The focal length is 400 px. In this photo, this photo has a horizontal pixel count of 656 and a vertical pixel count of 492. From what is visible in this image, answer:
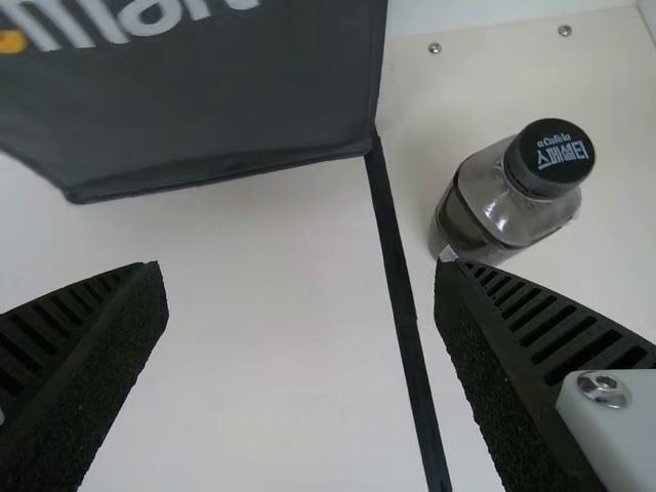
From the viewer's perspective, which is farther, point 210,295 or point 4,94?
point 210,295

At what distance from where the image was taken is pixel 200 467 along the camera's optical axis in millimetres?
312

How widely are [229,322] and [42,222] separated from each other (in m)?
0.207

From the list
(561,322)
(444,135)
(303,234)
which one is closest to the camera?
(561,322)

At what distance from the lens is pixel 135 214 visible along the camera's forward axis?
0.376 m

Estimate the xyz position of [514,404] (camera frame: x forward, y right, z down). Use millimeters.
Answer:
(69, 32, 28)

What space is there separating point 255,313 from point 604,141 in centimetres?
36.7

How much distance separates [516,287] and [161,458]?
0.323 m

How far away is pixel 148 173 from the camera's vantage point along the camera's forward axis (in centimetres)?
35.6

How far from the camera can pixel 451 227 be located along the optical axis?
28.1cm

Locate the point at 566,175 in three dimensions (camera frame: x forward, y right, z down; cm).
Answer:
(19.7, 11.7, -3.4)

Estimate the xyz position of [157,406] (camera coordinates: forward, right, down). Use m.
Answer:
(0.326, -0.140, 0.131)

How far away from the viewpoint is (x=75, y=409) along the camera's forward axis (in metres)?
0.071

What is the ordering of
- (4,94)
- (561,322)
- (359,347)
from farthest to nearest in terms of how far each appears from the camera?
(359,347) > (4,94) > (561,322)

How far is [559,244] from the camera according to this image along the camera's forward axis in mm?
357

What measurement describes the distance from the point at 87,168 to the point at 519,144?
32.7 cm

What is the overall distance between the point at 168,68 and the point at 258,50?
0.054 meters

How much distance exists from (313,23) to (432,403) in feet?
0.936

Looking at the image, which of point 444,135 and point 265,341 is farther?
point 444,135

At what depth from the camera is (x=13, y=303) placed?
1.164 ft

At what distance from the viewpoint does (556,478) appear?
5.7cm

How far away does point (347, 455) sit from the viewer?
312 mm

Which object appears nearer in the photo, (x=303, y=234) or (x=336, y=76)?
(x=336, y=76)
